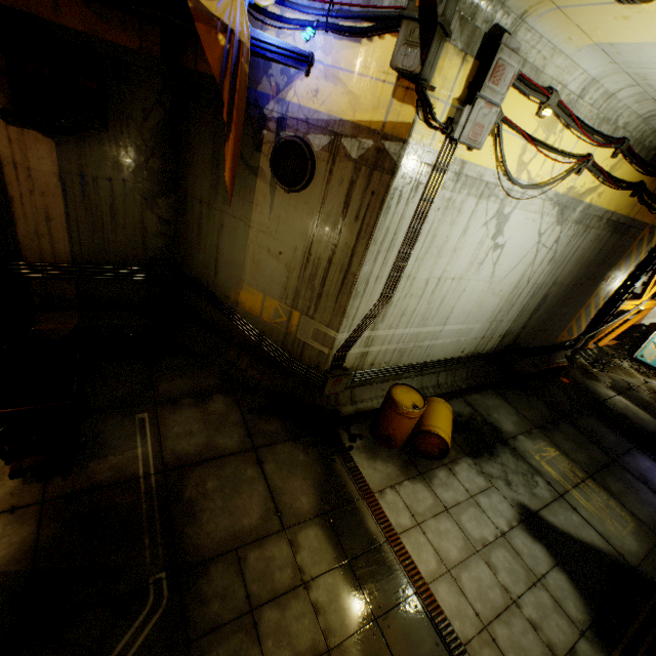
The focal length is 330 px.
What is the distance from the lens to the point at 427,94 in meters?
4.28

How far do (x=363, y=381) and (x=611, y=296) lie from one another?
34.6 ft

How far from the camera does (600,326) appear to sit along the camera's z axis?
13.6 metres

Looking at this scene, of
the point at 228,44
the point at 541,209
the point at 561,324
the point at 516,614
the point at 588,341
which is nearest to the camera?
the point at 228,44

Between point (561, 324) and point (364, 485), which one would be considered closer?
point (364, 485)

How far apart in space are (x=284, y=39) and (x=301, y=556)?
7.52 meters

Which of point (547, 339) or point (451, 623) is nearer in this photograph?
point (451, 623)

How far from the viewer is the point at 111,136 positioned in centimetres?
573

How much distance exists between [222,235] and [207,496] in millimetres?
4727

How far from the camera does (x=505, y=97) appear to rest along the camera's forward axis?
4.85 metres

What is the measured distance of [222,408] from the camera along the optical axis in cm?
662

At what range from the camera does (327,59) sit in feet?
15.0

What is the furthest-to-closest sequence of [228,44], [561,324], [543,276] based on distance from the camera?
[561,324], [543,276], [228,44]

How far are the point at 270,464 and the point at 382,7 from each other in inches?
271

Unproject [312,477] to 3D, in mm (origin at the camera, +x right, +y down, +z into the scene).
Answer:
(-286, 2687, 5910)

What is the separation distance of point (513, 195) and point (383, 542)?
6581 mm

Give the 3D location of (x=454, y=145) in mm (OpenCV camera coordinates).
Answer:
(1884, -2724, 4883)

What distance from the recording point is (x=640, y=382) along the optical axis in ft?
44.2

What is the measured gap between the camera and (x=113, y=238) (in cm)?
666

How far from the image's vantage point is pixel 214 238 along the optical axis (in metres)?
6.70

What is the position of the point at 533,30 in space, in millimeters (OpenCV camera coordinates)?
(2702, -3915, 4312)

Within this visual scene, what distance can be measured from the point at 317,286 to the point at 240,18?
12.3ft

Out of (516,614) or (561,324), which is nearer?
(516,614)
